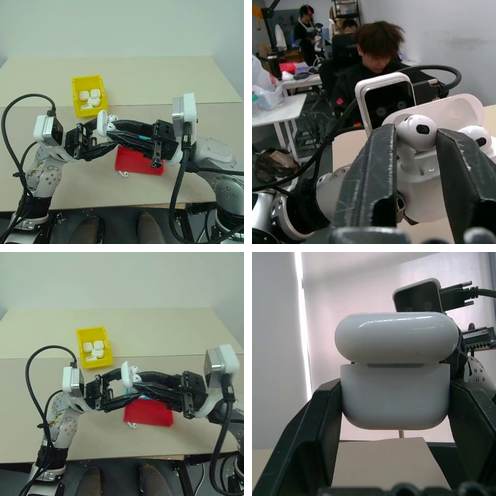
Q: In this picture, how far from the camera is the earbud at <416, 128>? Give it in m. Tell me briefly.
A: 0.099 meters, roughly.
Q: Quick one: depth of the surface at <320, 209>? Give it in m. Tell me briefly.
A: Depth: 0.281 meters.
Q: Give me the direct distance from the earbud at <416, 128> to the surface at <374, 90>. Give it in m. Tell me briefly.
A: It's about 0.096 meters.
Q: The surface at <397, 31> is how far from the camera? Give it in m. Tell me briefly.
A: The surface at <397, 31> sits about 1.062 meters away.
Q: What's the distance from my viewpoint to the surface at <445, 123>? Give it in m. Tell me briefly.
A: It's 0.137 meters away.
